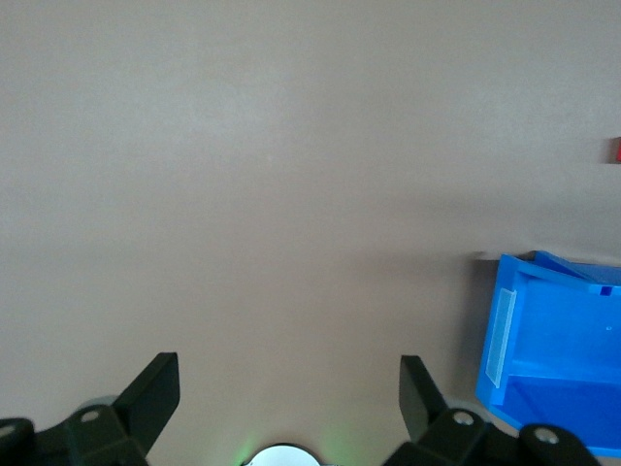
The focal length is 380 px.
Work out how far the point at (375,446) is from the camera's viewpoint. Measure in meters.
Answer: around 0.653 meters
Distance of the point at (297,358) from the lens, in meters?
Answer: around 0.627 meters
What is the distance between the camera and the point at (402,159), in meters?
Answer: around 0.550 meters
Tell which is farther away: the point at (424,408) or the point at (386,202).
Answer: the point at (386,202)
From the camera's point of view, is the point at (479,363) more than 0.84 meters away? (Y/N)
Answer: N
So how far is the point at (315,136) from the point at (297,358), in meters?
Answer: around 0.360 meters
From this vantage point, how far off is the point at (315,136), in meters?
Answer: around 0.551 meters
